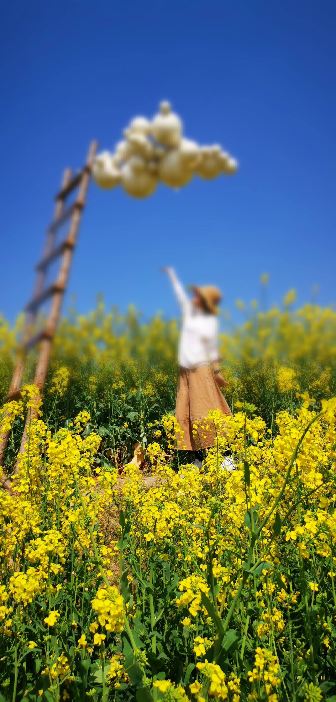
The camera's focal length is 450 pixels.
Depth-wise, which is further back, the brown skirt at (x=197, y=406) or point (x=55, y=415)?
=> Point (x=55, y=415) is the more distant one.
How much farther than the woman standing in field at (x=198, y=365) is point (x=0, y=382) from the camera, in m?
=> That's about 0.89 m.
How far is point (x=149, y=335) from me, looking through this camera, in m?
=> Close to 5.65 m.
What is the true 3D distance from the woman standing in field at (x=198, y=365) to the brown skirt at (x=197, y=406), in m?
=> Best guess: 0.43 m.
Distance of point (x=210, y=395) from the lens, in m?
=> Around 4.47 m.
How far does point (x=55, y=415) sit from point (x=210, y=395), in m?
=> They're about 2.11 m apart.
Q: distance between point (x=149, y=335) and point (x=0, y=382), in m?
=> Roughly 1.87 m in a straight line.
